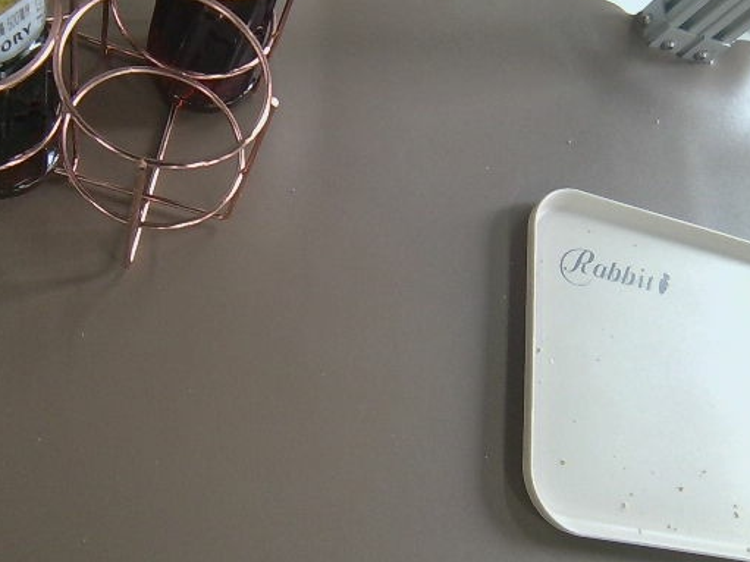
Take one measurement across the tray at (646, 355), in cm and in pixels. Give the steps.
Physical size ≈ 22.1 cm
Edges: (644, 545), (651, 214)
Size in the image = sqrt((651 - 644)^2 + (545 - 214)^2) = 331 px
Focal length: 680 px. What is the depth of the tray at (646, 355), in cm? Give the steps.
Distance = focal length * physical size / size in the image = 680 * 22.1 / 331 = 45.4 cm
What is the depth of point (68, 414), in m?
0.34
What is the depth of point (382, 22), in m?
0.47
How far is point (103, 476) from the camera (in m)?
0.33
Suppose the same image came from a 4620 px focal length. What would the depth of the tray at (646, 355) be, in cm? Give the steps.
Distance = focal length * physical size / size in the image = 4620 * 22.1 / 331 = 308.5 cm
